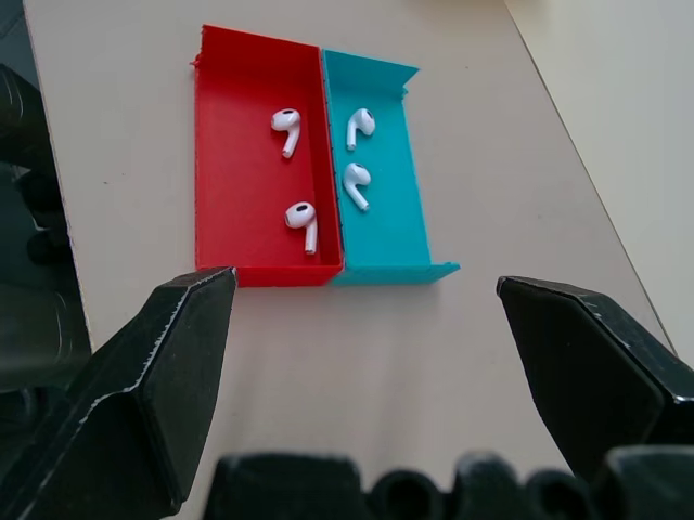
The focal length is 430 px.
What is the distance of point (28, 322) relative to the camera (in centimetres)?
36.3

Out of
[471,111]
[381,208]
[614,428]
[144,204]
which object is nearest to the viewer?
[614,428]

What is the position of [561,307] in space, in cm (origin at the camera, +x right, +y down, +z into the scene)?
(3.9, 0.9, 7.6)

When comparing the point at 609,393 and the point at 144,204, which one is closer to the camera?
the point at 609,393

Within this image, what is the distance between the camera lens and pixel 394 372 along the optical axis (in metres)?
0.25

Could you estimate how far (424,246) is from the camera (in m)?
0.28

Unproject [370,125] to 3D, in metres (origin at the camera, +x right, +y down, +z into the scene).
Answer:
(0.020, -0.090, 0.288)

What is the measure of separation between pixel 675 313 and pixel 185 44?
1.395 ft

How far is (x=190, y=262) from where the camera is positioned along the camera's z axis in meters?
0.23

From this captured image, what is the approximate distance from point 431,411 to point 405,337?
1.76 inches

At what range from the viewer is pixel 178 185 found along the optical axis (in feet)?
0.79

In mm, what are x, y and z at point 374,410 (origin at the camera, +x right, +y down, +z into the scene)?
(19, 85, 236)

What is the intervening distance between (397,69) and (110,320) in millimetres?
236

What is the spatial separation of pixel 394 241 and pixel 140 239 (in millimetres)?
149

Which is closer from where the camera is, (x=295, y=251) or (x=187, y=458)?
(x=187, y=458)

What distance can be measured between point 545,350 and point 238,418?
0.558 ft

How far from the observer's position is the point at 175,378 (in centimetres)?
6.6

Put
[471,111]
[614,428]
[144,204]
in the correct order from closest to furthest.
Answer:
[614,428] → [144,204] → [471,111]

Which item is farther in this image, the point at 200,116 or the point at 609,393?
the point at 200,116

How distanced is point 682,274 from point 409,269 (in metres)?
0.29

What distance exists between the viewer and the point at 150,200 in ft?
0.77

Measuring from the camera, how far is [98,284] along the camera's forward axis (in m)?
0.21

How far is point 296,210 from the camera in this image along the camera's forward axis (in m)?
0.25
